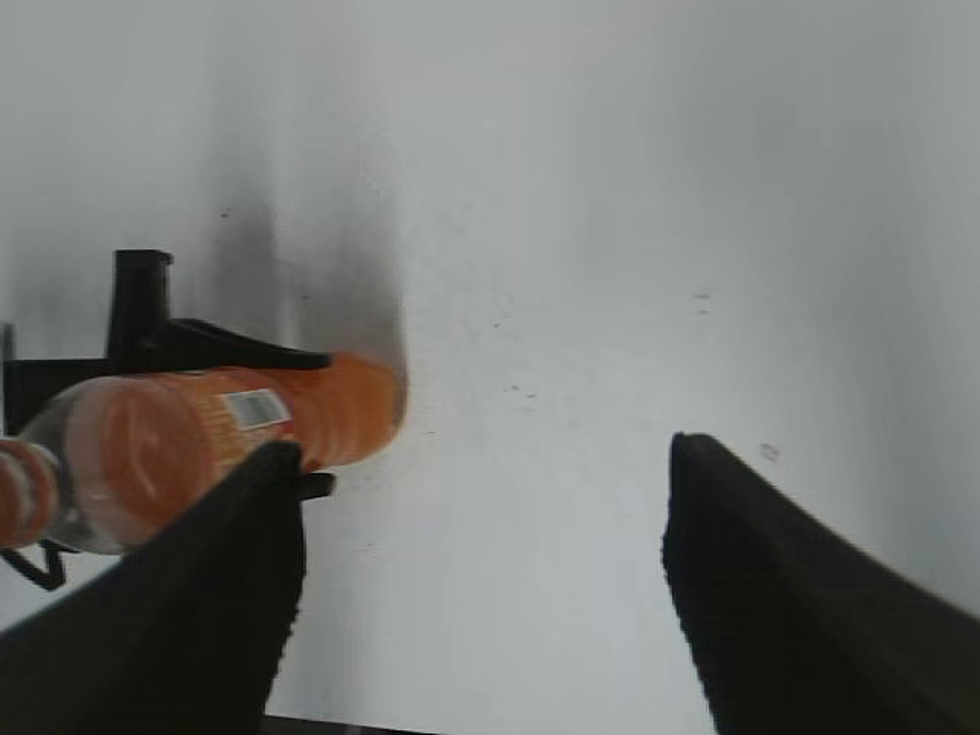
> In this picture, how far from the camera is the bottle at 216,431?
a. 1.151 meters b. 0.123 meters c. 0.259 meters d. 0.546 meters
c. 0.259 meters
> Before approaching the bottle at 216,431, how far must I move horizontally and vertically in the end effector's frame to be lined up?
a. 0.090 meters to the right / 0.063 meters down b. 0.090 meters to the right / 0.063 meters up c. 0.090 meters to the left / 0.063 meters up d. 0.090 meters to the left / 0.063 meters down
d. 0.090 meters to the left / 0.063 meters down
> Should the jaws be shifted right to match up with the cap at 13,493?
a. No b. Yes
a. No
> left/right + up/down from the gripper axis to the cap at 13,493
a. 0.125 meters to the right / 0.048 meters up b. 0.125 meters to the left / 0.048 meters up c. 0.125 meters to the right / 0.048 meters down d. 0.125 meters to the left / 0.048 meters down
d. 0.125 meters to the left / 0.048 meters down
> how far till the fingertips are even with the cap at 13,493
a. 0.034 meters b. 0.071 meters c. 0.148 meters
b. 0.071 meters
